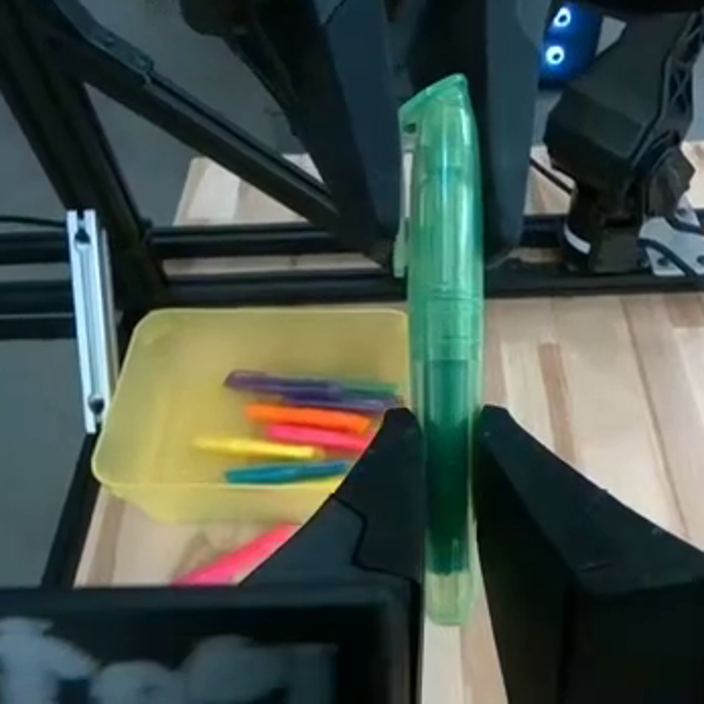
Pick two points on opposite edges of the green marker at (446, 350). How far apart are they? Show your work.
True span ≈ 1.1 cm
Edge pixels: (410, 353), (481, 349)
Apparent span = √((481 - 410)² + (353 - 349)²) = 71 px
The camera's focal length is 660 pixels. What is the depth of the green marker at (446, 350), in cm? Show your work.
Distance from the camera = focal length × true span / apparent span = 660 × 1.1 / 71 = 10.2 cm
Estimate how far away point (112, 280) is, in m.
0.48
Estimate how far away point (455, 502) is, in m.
0.10
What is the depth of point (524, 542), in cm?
7.6
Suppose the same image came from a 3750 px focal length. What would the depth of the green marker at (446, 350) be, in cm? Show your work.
Distance from the camera = focal length × true span / apparent span = 3750 × 1.1 / 71 = 58.1 cm
